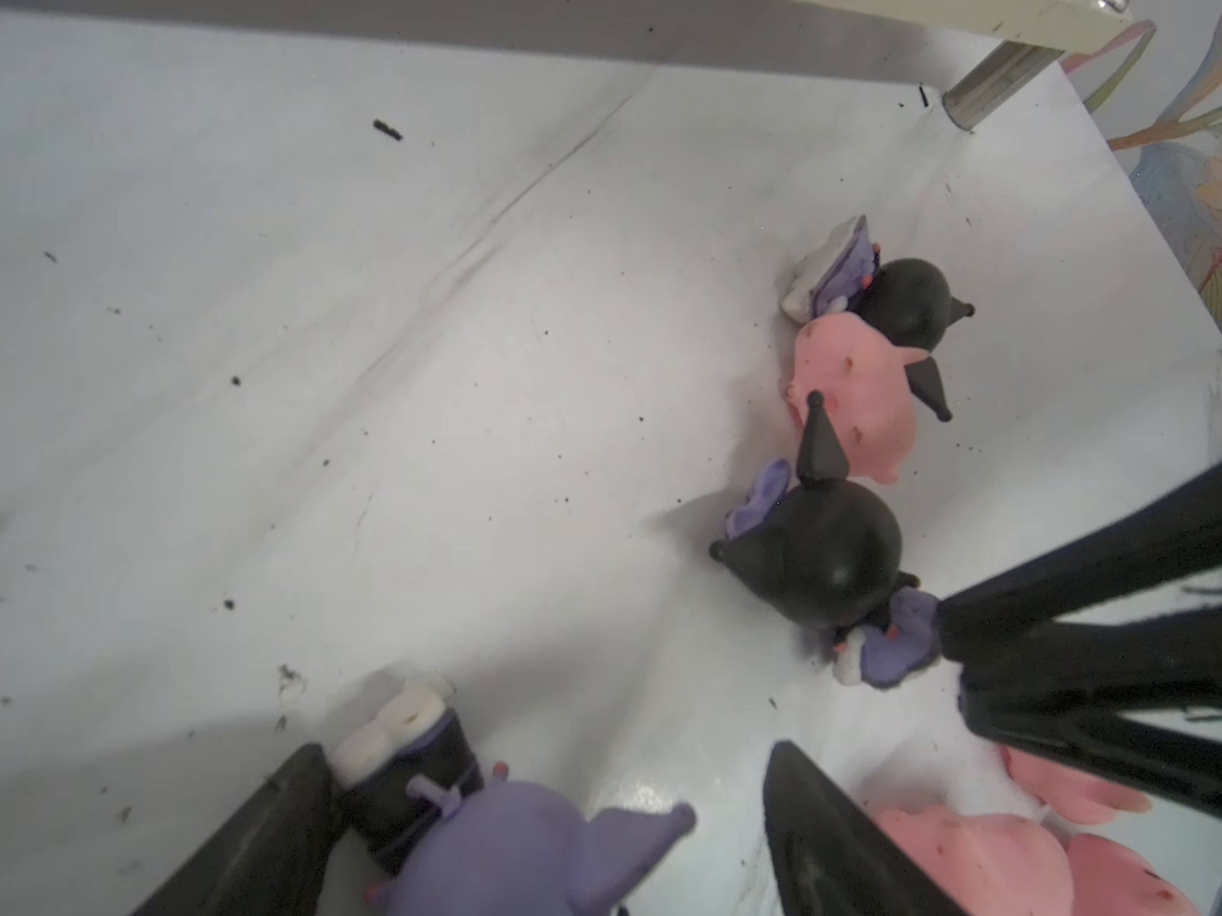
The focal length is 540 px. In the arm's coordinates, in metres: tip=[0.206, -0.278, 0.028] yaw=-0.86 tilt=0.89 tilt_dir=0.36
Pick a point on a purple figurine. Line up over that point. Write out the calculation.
Purple figurine: at (511, 886)
Spot straight below the gripper: (544, 781)
Error right in the image ≈ -0.011 m
Error up in the image ≈ -0.011 m
Image right, in the arm's axes = (cos(yaw), sin(yaw)) = (cos(-0.86), sin(-0.86)) = (0.652, -0.758)
Image up, in the arm's axes = (-sin(yaw), cos(yaw)) = (0.758, 0.652)
Move = error right × image right + error up × image up = -0.011 × (0.652, -0.758) + (-0.011) × (0.758, 0.652) = (-0.016, 0.001) m
Goal = tip + move = (0.206, -0.278) + (-0.016, 0.001) = (0.190, -0.277) m
Distance to move = √((-0.016)² + 0.001²) = 0.016 m
Lined up before the move (within 0.02 m)? 0.016 < 0.02, so yes
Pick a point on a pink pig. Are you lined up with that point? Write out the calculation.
Pink pig: at (849, 363)
Spot straight below the gripper: (544, 781)
Error right in the image ≈ 0.091 m
Error up in the image ≈ 0.095 m
Image right, in the arm's axes = (cos(yaw), sin(yaw)) = (cos(-0.86), sin(-0.86)) = (0.652, -0.758)
Image up, in the arm's axes = (-sin(yaw), cos(yaw)) = (0.758, 0.652)
Move = error right × image right + error up × image up = 0.091 × (0.652, -0.758) + 0.095 × (0.758, 0.652) = (0.131, -0.007) m
Goal = tip + move = (0.206, -0.278) + (0.131, -0.007) = (0.337, -0.285) m
Distance to move = √(0.131² + (-0.007)²) = 0.131 m
Lined up (within 0.02 m)? 0.131 ≥ 0.02, so no
